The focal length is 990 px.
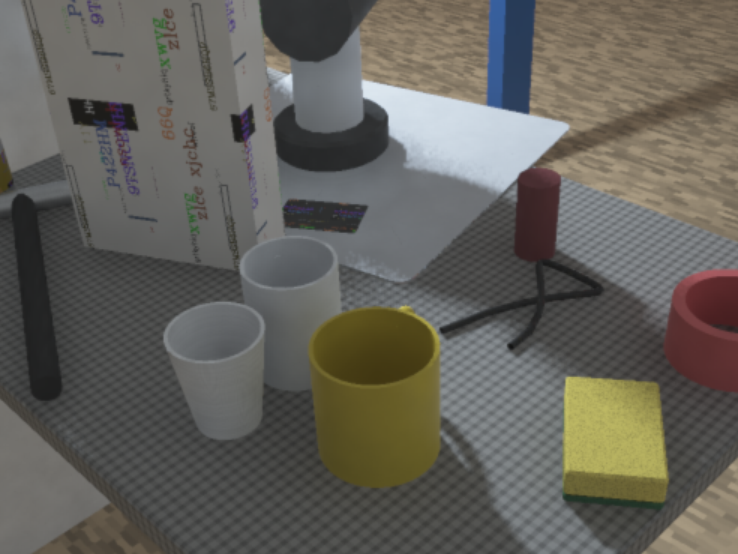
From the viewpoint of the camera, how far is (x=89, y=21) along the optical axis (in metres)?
0.820

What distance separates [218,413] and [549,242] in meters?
0.358

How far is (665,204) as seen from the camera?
2330 millimetres

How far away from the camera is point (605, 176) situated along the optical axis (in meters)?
2.455

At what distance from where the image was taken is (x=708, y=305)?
812 mm

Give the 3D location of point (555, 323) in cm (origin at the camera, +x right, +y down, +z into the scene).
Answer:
(15.7, 3.9, 83.4)

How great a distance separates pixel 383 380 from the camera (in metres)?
0.744

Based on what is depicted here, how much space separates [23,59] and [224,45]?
0.545m

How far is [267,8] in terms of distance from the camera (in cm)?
99.1

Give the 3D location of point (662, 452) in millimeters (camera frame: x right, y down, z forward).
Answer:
(196, 118, 664)

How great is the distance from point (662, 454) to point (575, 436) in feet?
0.189

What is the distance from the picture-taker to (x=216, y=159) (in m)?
0.855

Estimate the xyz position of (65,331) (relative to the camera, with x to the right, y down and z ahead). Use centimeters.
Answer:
(-26.7, 4.7, 85.7)

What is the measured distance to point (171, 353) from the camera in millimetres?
688

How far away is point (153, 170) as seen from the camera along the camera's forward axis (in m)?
0.885
